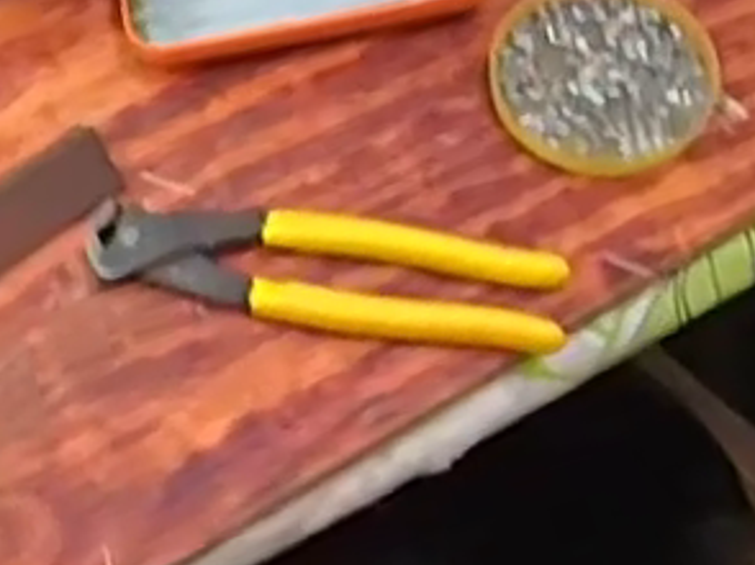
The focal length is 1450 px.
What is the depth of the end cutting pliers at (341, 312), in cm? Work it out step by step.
Opposite edges: (89, 261), (563, 331)
True span across the view ≈ 16.6 cm
Span in pixels = √((563 - 89)² + (331 - 261)²) = 479 px
Distance from the camera = focal length · true span / span in pixels = 1450 · 16.6 / 479 = 50.3 cm
